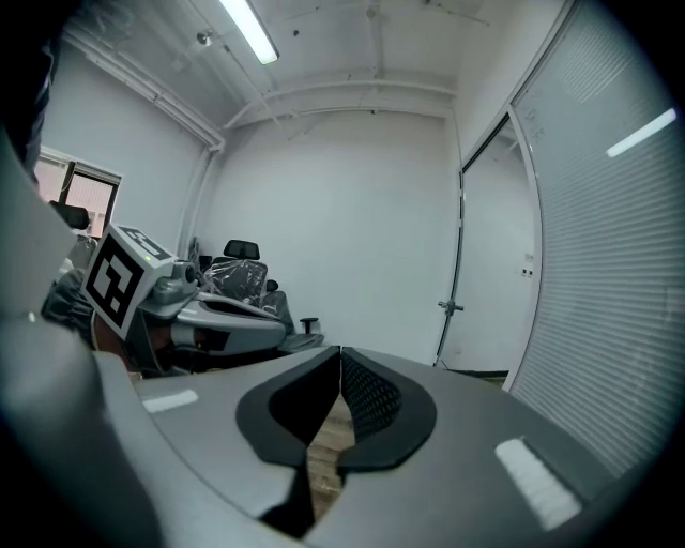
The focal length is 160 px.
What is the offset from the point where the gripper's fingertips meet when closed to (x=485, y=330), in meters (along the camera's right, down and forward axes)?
(0.881, 0.304, 0.669)

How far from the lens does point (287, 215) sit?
5.615 feet

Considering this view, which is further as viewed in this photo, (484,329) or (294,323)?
(294,323)

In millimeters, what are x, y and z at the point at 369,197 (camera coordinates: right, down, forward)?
(261, -741, 1505)

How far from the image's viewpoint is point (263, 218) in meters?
1.78

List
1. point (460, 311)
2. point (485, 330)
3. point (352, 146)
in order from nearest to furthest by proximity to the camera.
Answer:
point (485, 330) < point (460, 311) < point (352, 146)

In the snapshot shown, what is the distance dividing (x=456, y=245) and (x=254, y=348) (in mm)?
1641

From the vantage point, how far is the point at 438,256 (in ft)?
4.39

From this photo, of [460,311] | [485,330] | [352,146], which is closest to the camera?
[485,330]

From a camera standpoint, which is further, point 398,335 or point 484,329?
point 398,335

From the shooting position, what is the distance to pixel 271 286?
5.352 feet

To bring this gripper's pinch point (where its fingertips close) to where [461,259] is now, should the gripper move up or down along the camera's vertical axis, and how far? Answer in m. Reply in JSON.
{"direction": "up", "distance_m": 0.160}

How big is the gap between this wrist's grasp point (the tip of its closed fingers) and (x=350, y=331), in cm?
153.2

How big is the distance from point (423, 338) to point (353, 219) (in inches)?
51.97

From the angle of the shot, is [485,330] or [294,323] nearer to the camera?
[485,330]

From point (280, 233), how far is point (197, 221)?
1.44 m

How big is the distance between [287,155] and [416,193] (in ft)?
5.34

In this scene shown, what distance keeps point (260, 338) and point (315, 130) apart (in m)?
2.45

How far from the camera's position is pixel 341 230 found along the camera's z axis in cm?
156.7

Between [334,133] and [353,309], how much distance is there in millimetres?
2071

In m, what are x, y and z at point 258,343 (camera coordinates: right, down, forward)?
(-0.079, 0.066, 0.134)

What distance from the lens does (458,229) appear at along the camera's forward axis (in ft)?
4.17

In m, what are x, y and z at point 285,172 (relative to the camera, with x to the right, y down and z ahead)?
(-0.710, -1.216, 1.733)

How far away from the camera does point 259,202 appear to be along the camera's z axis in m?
1.80

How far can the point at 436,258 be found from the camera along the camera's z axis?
1.34 m

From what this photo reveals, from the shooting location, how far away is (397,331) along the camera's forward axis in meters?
1.43

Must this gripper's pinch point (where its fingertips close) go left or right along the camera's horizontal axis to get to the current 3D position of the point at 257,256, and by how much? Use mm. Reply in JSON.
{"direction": "left", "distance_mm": 726}
